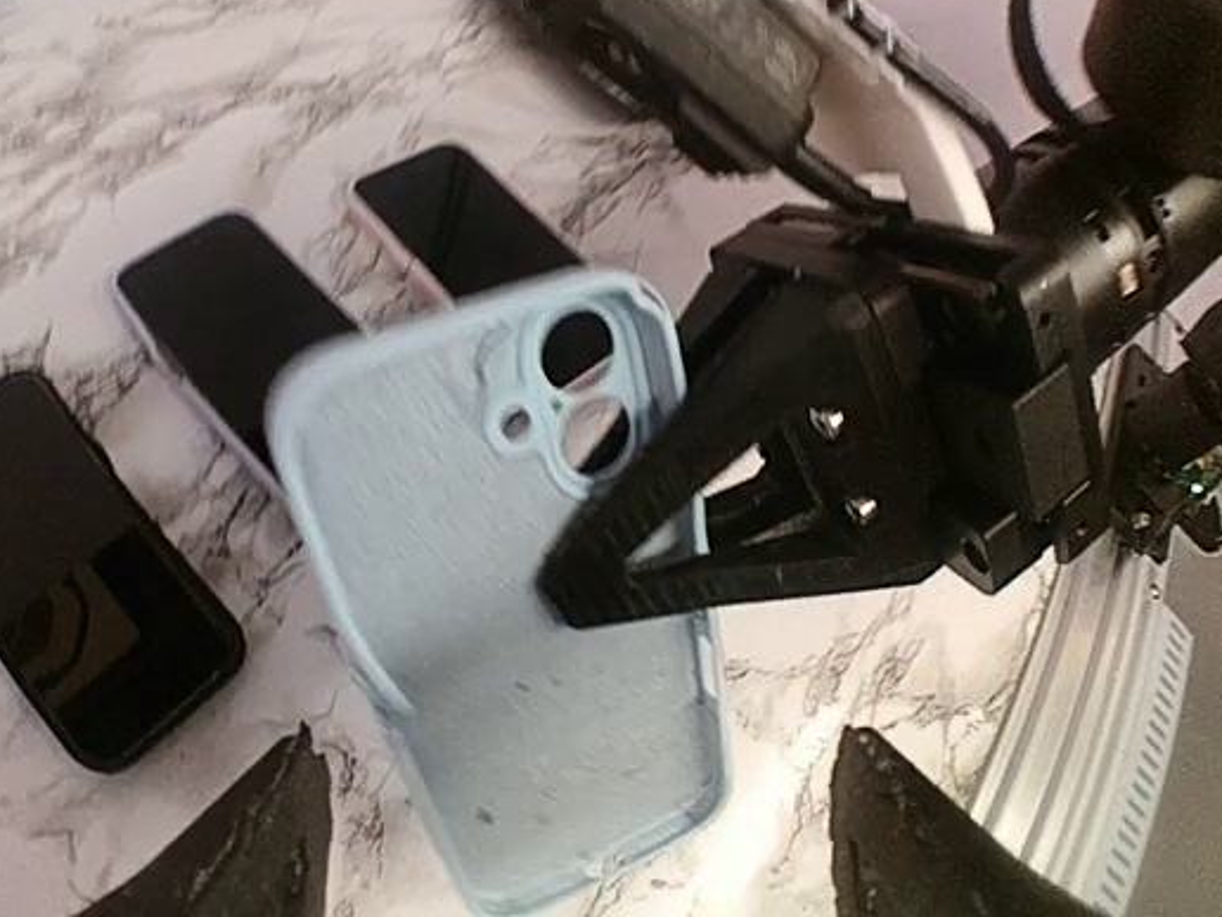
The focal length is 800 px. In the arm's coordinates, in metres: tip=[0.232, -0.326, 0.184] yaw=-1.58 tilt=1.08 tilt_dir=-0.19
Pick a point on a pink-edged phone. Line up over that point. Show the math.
Pink-edged phone: pixel (462, 231)
Going straight down, the gripper lands at: (466, 813)
Error right in the image: about -0.001 m
Error up in the image: about 0.256 m
Image right, in the arm's axes = (cos(yaw), sin(yaw)) = (cos(-1.58), sin(-1.58)) = (-0.009, -1.000)
Image up, in the arm's axes = (-sin(yaw), cos(yaw)) = (1.000, -0.009)
Move = error right * image right + error up * image up = -0.001 * (-0.009, -1.000) + 0.256 * (1.000, -0.009) = (0.256, -0.001) m
New position = tip + move = (0.232, -0.326) + (0.256, -0.001) = (0.488, -0.327) m
Length of the move = sqrt(0.256^2 + (-0.001)^2) = 0.256 m
Lined up before moving (within 0.02 m)? 0.256 >= 0.02, so no
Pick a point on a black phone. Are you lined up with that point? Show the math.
Black phone: pixel (72, 562)
Going straight down, the gripper lands at: (466, 813)
Error right in the image: about -0.130 m
Error up in the image: about 0.071 m
Image right, in the arm's axes = (cos(yaw), sin(yaw)) = (cos(-1.58), sin(-1.58)) = (-0.009, -1.000)
Image up, in the arm's axes = (-sin(yaw), cos(yaw)) = (1.000, -0.009)
Move = error right * image right + error up * image up = -0.130 * (-0.009, -1.000) + 0.071 * (1.000, -0.009) = (0.072, 0.129) m
New position = tip + move = (0.232, -0.326) + (0.072, 0.129) = (0.304, -0.197) m
Length of the move = sqrt(0.072^2 + 0.129^2) = 0.148 m
Lined up (within 0.02 m)? 0.148 >= 0.02, so no
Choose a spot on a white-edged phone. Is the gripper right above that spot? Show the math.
White-edged phone: pixel (238, 337)
Going straight down, the gripper lands at: (466, 813)
Error right in the image: about -0.089 m
Error up in the image: about 0.175 m
Image right, in the arm's axes = (cos(yaw), sin(yaw)) = (cos(-1.58), sin(-1.58)) = (-0.009, -1.000)
Image up, in the arm's axes = (-sin(yaw), cos(yaw)) = (1.000, -0.009)
Move = error right * image right + error up * image up = -0.089 * (-0.009, -1.000) + 0.175 * (1.000, -0.009) = (0.176, 0.087) m
New position = tip + move = (0.232, -0.326) + (0.176, 0.087) = (0.408, -0.239) m
Length of the move = sqrt(0.176^2 + 0.087^2) = 0.196 m
Lined up (within 0.02 m)? 0.196 >= 0.02, so no
